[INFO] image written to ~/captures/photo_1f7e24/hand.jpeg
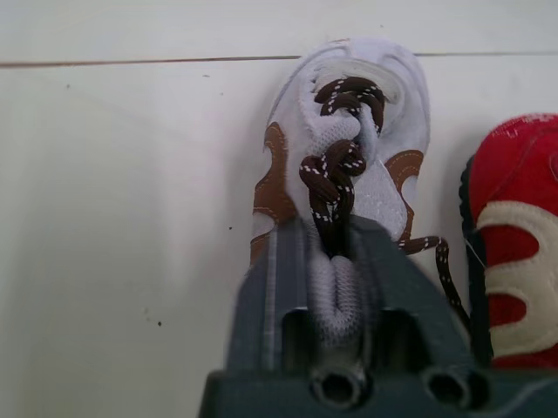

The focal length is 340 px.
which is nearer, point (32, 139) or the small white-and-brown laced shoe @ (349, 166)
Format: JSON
{"answer": "small white-and-brown laced shoe @ (349, 166)"}
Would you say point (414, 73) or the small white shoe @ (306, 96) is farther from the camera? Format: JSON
{"answer": "point (414, 73)"}
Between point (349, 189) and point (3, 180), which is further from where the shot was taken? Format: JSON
{"answer": "point (3, 180)"}
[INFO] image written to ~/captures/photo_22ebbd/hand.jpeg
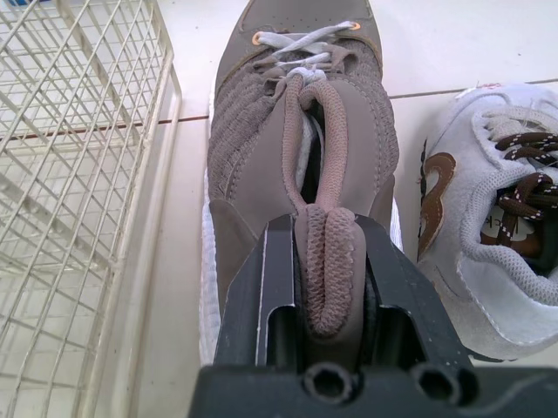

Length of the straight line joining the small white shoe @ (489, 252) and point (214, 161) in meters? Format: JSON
{"answer_m": 0.099}
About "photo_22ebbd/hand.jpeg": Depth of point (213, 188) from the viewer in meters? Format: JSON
{"answer_m": 0.117}
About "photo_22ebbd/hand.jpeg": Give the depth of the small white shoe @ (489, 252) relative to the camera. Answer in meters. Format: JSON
{"answer_m": 0.114}
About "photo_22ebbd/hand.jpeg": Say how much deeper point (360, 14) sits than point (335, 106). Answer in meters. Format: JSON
{"answer_m": 0.072}
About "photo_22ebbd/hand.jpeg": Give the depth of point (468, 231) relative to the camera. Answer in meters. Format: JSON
{"answer_m": 0.122}
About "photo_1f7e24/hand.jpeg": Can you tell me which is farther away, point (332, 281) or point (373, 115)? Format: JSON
{"answer": "point (373, 115)"}
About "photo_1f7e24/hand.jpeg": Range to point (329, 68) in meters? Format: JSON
{"answer_m": 0.118}
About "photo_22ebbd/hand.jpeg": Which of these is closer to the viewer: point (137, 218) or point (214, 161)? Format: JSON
{"answer": "point (214, 161)"}
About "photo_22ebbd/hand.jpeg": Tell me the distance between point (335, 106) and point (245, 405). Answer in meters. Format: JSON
{"answer_m": 0.084}
